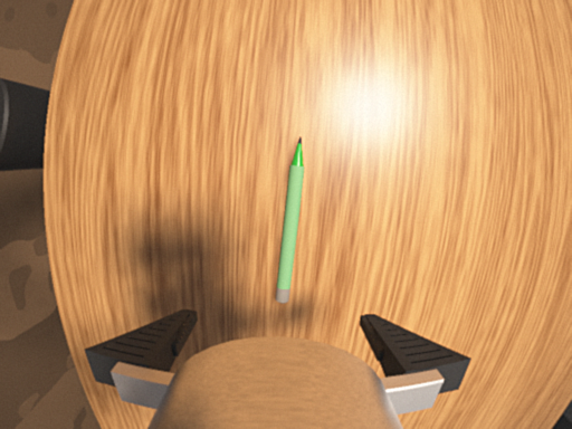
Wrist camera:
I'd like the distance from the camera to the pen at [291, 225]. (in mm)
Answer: about 161 mm
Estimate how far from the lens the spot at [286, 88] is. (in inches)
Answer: about 6.2 in
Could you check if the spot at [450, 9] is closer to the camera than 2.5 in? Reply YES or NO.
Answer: NO
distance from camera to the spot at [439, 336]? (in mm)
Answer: about 186 mm
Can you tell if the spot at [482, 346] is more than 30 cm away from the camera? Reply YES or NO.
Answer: NO
